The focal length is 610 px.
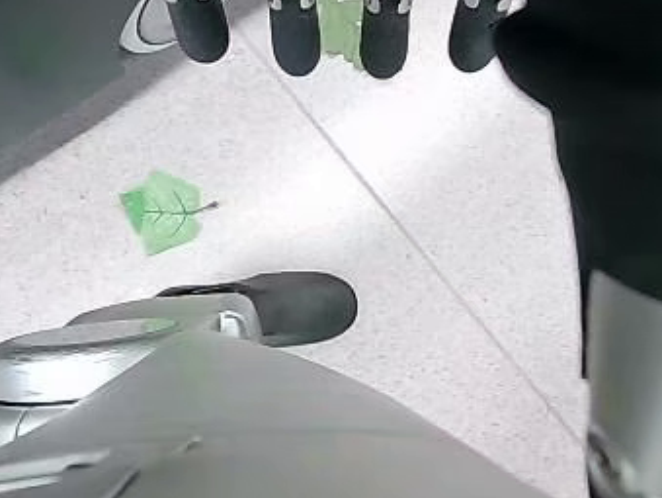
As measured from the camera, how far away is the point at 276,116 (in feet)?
1.962

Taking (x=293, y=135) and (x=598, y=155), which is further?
(x=293, y=135)

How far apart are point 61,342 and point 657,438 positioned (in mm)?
235

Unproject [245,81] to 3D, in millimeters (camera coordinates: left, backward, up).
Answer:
(82, -597, 162)

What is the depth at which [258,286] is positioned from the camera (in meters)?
0.568

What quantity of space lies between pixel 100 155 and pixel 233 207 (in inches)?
4.98

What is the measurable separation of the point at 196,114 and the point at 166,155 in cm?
4.8

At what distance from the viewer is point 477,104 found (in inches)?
24.47

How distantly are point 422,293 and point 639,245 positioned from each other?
0.544 meters

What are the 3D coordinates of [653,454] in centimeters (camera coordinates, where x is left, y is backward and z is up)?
(-3.8, -7.0, -2.4)

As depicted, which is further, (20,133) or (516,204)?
(516,204)

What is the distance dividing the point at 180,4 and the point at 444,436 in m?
0.125

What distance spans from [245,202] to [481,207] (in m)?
0.236

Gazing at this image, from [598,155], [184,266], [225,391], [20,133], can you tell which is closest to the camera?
[598,155]

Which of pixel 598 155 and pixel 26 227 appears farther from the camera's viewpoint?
pixel 26 227

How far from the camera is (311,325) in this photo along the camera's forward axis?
568mm

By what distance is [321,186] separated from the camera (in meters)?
0.598

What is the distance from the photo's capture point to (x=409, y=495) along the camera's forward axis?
0.090 meters

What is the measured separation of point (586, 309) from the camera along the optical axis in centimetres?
7.1

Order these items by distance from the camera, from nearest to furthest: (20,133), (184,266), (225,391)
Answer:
1. (225,391)
2. (20,133)
3. (184,266)

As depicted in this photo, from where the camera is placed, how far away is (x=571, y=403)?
1.992 feet

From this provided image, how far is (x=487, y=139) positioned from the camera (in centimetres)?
62.0

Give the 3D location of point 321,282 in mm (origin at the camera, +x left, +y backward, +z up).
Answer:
(9, -577, -31)
